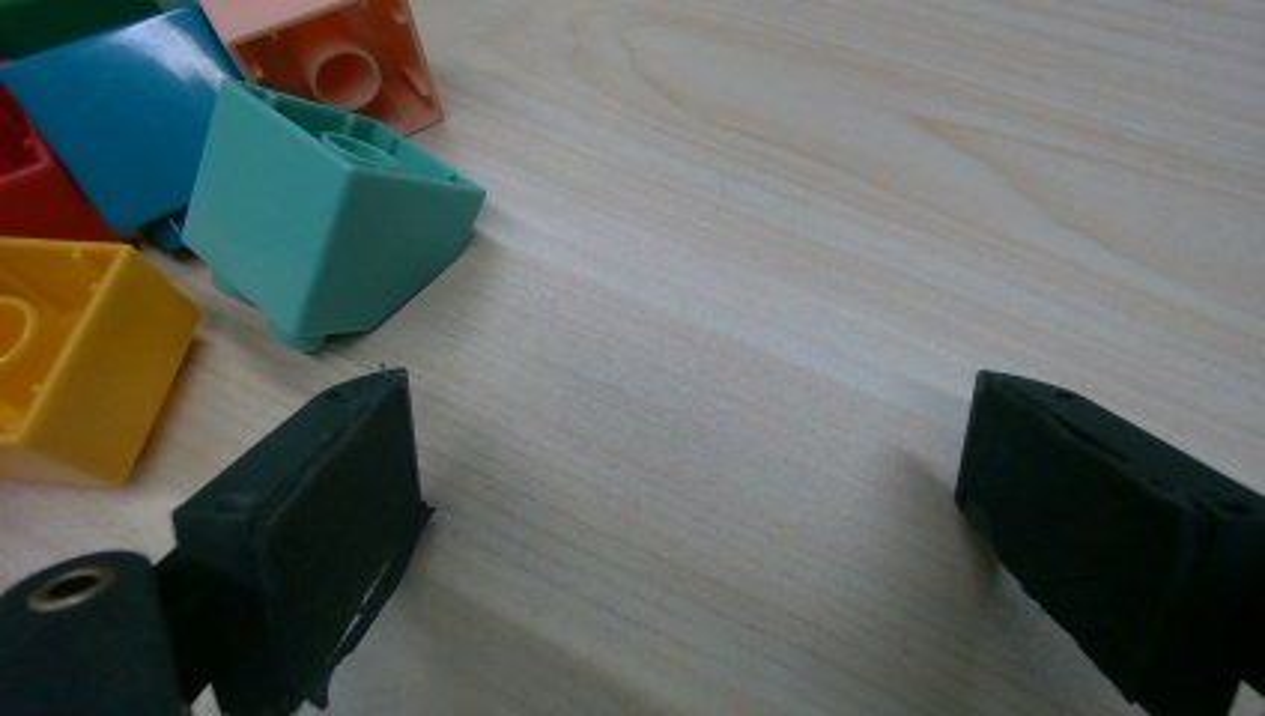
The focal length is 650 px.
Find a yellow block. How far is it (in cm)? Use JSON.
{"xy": [99, 320], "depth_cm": 9.1}
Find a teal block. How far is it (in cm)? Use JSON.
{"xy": [332, 216], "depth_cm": 9.5}
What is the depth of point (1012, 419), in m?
0.08
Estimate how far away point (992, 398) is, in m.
0.08
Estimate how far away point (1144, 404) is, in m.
0.11
